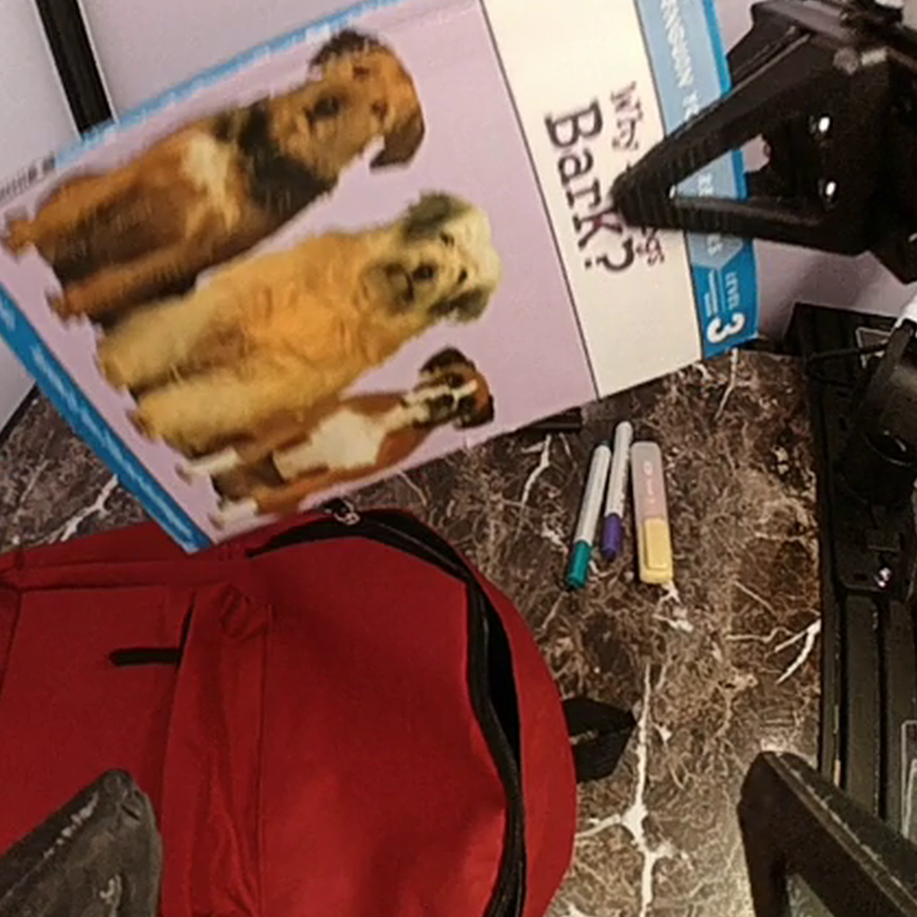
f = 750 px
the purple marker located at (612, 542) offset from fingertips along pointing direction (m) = 0.364
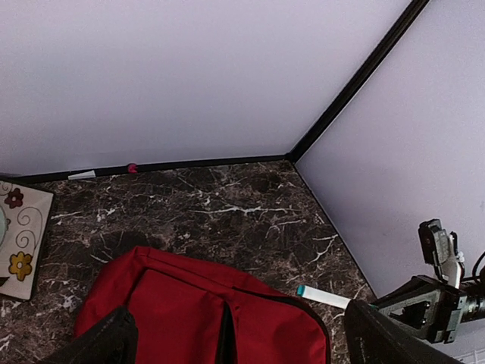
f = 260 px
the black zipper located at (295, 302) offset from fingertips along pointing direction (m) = 0.244
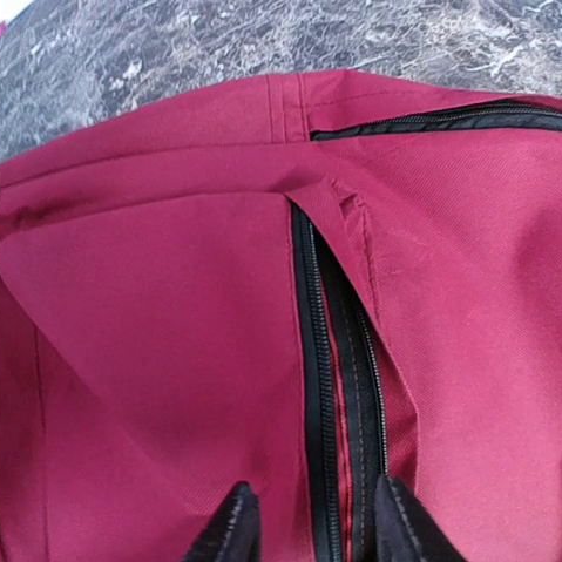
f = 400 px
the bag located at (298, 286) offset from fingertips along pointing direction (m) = 0.081
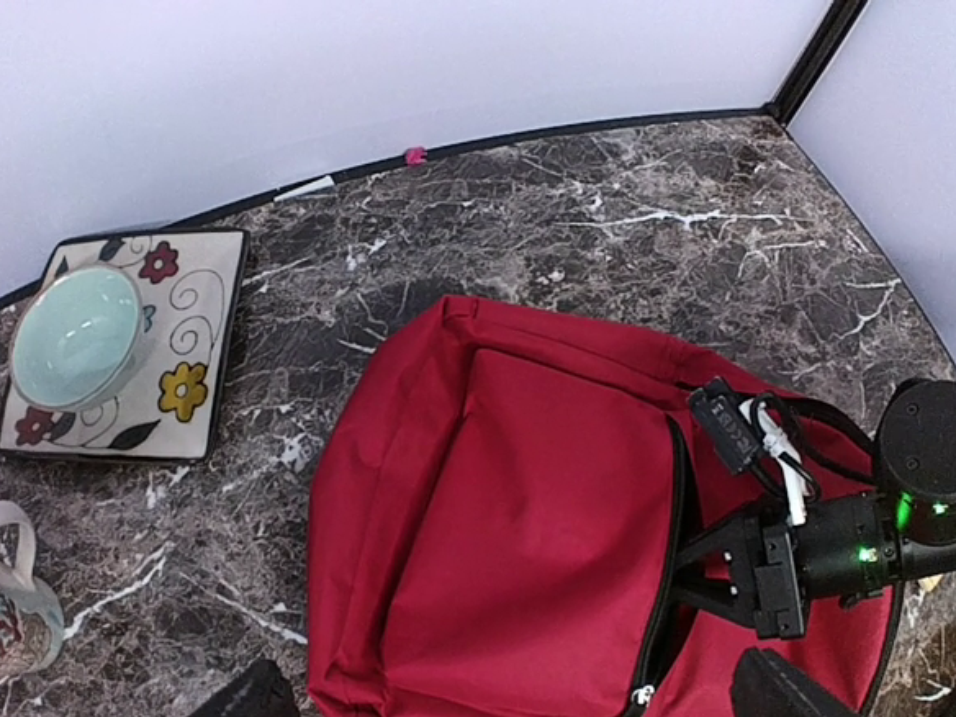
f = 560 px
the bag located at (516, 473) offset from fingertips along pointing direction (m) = 0.234
